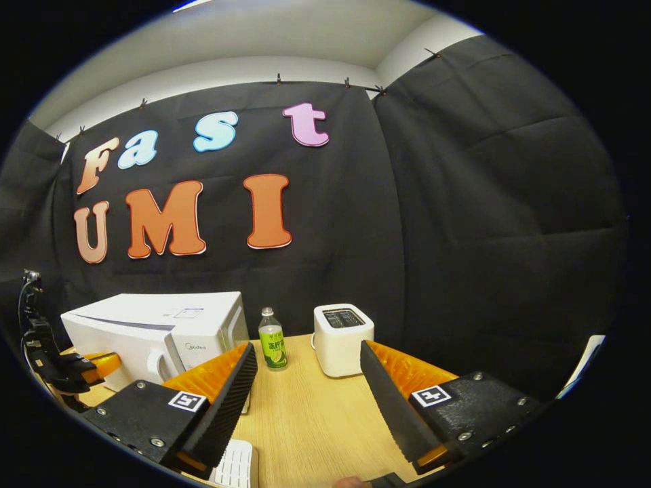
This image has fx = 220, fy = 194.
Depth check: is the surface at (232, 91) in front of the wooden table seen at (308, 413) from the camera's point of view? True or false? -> False
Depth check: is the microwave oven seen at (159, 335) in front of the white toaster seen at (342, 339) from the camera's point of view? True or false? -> True
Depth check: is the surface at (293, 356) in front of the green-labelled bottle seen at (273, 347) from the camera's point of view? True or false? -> False
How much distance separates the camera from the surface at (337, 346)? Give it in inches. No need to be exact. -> 16 inches
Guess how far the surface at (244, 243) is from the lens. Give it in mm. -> 710 millimetres
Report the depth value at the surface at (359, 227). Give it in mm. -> 837 millimetres
